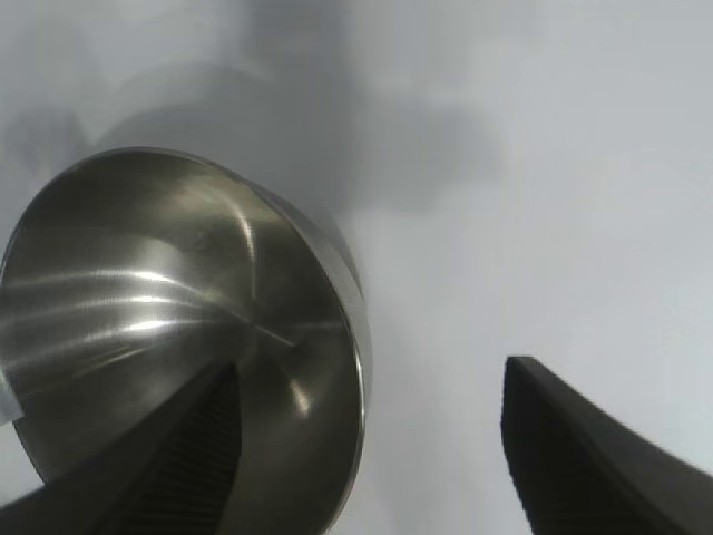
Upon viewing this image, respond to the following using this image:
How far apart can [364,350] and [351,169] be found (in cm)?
11.1

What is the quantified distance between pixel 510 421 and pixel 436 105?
0.215 m

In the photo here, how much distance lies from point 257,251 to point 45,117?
172 millimetres

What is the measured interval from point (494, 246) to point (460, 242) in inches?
0.68

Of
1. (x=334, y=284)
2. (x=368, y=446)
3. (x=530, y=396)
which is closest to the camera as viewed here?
(x=530, y=396)

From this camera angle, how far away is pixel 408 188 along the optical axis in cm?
30.6

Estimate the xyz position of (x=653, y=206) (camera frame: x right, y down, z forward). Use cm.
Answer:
(13.9, -2.3, 27.3)

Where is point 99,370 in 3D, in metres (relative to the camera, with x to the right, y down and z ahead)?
(-0.147, 0.065, 0.325)

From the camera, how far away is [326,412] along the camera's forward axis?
321mm

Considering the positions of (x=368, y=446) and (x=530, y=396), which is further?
(x=368, y=446)

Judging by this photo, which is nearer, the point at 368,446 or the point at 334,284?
the point at 334,284

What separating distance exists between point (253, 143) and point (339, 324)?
0.379ft

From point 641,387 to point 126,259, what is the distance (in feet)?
0.917

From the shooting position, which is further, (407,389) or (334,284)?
(407,389)

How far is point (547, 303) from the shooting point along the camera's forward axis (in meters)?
0.290

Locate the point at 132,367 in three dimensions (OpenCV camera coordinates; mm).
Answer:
(-134, 66, 339)

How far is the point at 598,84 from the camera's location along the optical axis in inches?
10.87

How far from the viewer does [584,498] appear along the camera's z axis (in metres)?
0.083

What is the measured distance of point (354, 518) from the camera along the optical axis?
1.079 feet

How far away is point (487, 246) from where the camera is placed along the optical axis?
0.972ft

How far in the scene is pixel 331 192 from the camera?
31.9cm

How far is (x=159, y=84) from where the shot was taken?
13.59 inches

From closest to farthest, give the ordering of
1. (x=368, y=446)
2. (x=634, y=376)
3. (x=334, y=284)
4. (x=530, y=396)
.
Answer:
(x=530, y=396) < (x=334, y=284) < (x=634, y=376) < (x=368, y=446)
